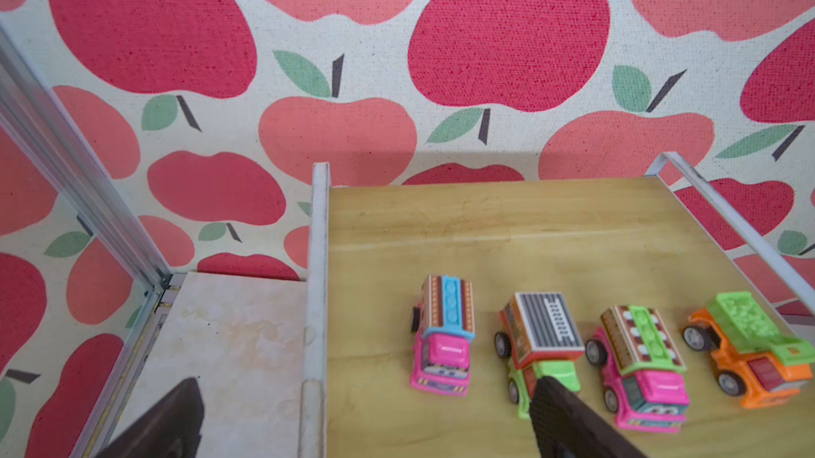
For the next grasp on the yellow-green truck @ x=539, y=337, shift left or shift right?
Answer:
right
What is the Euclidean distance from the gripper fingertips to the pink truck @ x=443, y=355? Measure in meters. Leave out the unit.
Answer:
0.082
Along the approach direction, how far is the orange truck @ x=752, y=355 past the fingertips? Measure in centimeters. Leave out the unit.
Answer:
5.8
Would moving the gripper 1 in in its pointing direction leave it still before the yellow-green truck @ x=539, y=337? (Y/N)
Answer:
Y
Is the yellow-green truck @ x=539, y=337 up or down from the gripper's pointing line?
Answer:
down
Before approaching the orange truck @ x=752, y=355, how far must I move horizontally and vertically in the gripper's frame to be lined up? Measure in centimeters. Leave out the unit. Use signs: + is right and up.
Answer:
[+19.8, -5.8]
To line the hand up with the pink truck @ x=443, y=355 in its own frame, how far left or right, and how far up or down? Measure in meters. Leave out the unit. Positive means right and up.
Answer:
[+0.038, -0.050]
